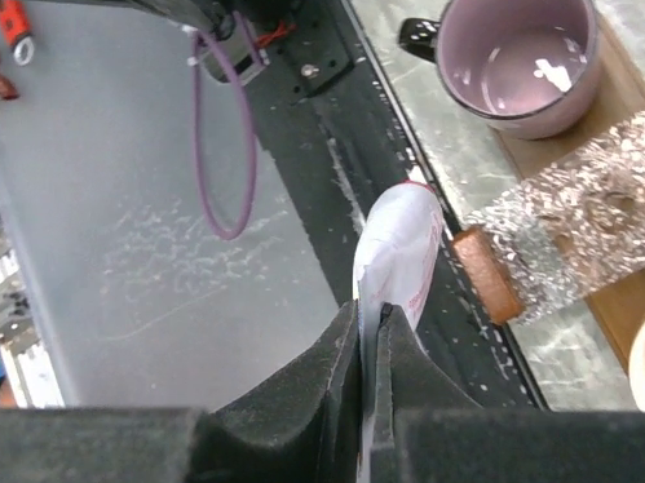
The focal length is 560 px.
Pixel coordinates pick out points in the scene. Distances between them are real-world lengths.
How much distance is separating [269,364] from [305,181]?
0.170m

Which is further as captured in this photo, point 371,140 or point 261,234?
point 261,234

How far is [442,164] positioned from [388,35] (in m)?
0.119

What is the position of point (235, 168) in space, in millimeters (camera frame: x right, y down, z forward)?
(-79, -68, 539)

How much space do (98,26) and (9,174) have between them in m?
0.219

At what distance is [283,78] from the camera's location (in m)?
0.507

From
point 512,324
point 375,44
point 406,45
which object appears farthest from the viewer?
point 375,44

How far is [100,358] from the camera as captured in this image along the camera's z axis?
642 mm

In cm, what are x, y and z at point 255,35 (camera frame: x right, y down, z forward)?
(-5.9, -18.6, 51.5)

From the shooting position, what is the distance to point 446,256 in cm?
43.3

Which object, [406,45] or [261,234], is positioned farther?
[261,234]

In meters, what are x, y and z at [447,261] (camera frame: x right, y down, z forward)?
(0.099, 0.016, 0.433)

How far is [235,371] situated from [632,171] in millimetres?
392

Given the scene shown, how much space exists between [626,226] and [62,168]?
0.597 m

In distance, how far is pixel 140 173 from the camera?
1.985ft

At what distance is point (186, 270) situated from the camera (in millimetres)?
574

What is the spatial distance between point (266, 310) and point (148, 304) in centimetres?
15.0

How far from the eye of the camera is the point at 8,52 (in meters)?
0.717

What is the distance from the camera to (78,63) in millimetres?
653

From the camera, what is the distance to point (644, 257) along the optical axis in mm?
284

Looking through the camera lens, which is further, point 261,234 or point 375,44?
point 261,234

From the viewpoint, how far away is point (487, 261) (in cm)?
32.1

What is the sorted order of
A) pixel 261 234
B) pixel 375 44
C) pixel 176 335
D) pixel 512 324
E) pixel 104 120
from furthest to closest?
pixel 104 120 > pixel 176 335 > pixel 261 234 > pixel 375 44 > pixel 512 324
